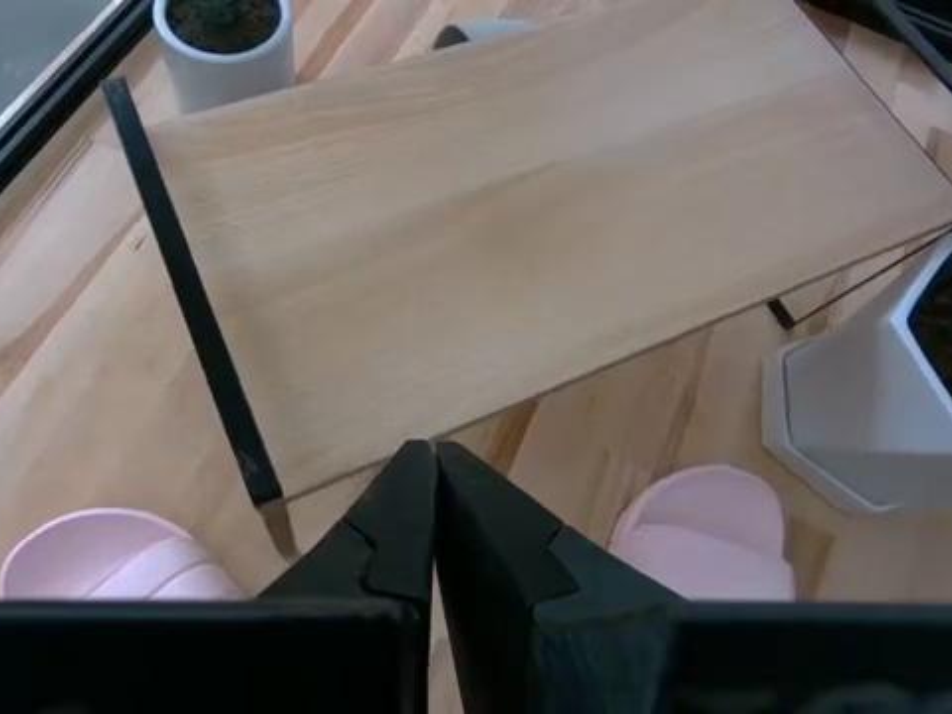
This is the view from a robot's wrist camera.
[request] If the photo were rotated a quarter turn counterclockwise, would the pink slide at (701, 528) end up nearer the bottom or top?
[reply] Top.
[request] In photo terms, if a rope tied to the pink slide is pulled rightwards, does the pink slide move away from the centre or toward the centre?
[reply] Away from the centre.
